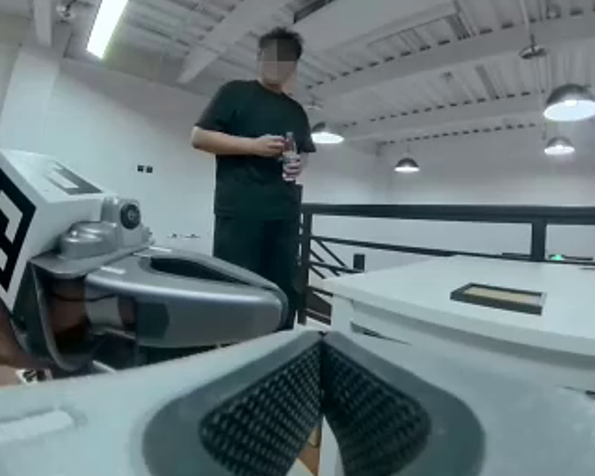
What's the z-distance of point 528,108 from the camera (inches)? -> 130.4 inches
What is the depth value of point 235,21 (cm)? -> 235.5 centimeters
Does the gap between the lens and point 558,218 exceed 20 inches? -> yes
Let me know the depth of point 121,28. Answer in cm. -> 259.5 centimeters
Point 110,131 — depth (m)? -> 3.178 meters
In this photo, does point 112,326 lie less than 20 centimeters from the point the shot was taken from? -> yes
